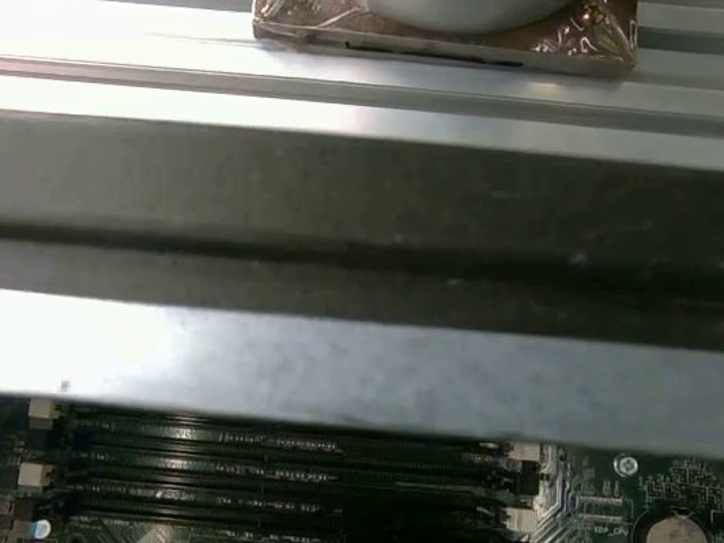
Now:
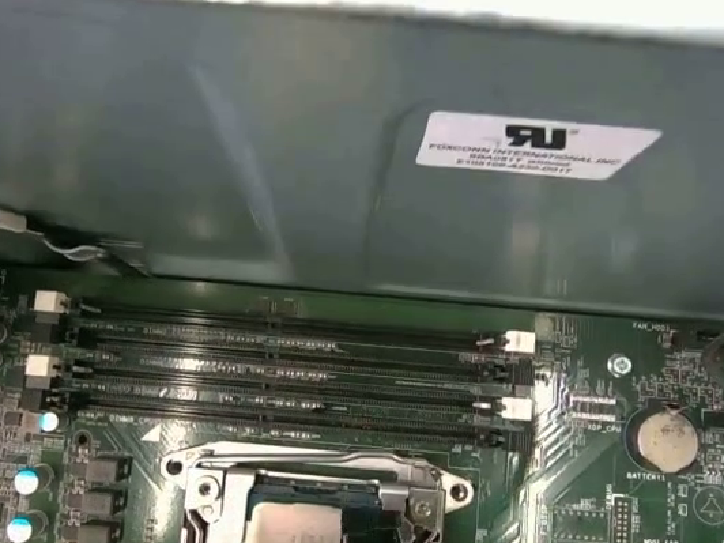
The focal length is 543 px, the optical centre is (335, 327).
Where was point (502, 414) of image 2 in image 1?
[507, 524]
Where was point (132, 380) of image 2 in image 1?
[128, 483]
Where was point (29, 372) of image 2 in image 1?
[22, 480]
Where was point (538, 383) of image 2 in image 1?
[542, 484]
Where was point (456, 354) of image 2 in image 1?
[459, 454]
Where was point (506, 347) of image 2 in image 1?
[510, 454]
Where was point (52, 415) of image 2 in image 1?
[45, 522]
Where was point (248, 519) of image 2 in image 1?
out of view
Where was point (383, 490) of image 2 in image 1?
out of view
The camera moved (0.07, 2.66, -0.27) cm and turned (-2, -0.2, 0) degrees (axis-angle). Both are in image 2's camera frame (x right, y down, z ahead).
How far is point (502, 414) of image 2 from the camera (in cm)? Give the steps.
Same point in image 1: (507, 524)
Lens distortion: small
With the camera's turn undone = (507, 524) rotated by (2, 0.2, 0) degrees = (507, 503)
Disparity in y = 503 - 414 = 89 px
Pixels from centre = 503 - 327 = 176 px
Depth = (focal length × move down - pixels from centre × move ahead) / disparity = (543 × 2.66 - 176 × (-0.27)) / 89 = (1444.38 - (-47.52)) / 89 = 1491.9 / 89 = 16.8 cm
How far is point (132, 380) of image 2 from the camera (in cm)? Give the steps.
Same point in image 1: (128, 483)
Lens distortion: small
With the camera's turn undone = (128, 483) rotated by (2, 0.2, 0) degrees = (132, 462)
Disparity in y = 462 - 380 = 82 px
Pixels from centre = 462 - 327 = 135 px
Depth = (focal length × move down - pixels from centre × move ahead) / disparity = (543 × 2.66 - 135 × (-0.27)) / 82 = (1444.38 - (-36.45)) / 82 = 1480.83 / 82 = 18.1 cm
